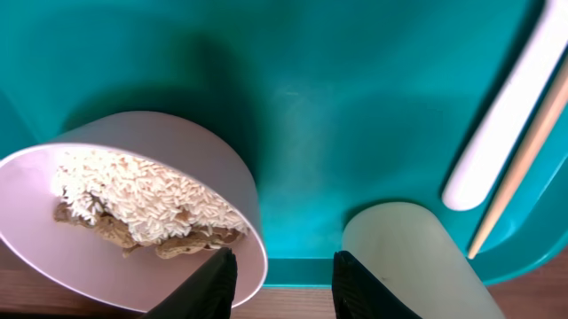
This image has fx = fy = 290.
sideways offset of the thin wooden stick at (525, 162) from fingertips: 12 cm to the right
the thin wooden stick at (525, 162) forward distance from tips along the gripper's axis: 6 cm
